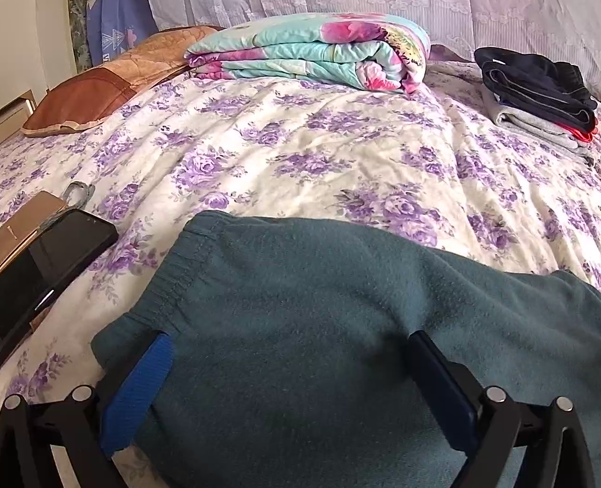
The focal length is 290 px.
What is the distance between the camera and the pants @ [337, 345]? -> 0.10 m.
Estimate depth: the point at [362, 300]. -> 0.11 m.
Length of the straight line joining the pants @ [337, 345] and the point at [428, 380]? -> 0.04 m.
